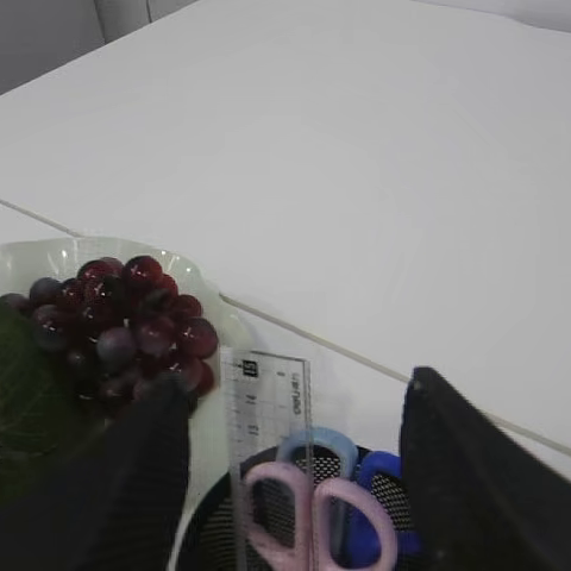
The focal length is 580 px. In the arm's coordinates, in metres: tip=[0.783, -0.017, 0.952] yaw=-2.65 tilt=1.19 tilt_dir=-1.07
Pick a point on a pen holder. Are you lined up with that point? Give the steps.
Pen holder: pixel (218, 528)
Where the gripper would land if it went straight down: (295, 523)
Gap right in the picture ≈ -0.025 m
Gap up in the picture ≈ 0.002 m
Picture right, in the arm's axes = (cos(yaw), sin(yaw)) = (cos(-2.65), sin(-2.65)) = (-0.882, -0.472)
Picture up, in the arm's axes = (-sin(yaw), cos(yaw)) = (0.472, -0.882)
Move = gap right × picture right + gap up × picture up = -0.025 × (-0.882, -0.472) + 0.002 × (0.472, -0.882) = (0.023, 0.010) m
Target = tip + move = (0.783, -0.017) + (0.023, 0.010) = (0.806, -0.007) m
Distance to move = √(0.023² + 0.010²) = 0.025 m
Lined up (within 0.02 m)? 0.025 ≥ 0.02, so no
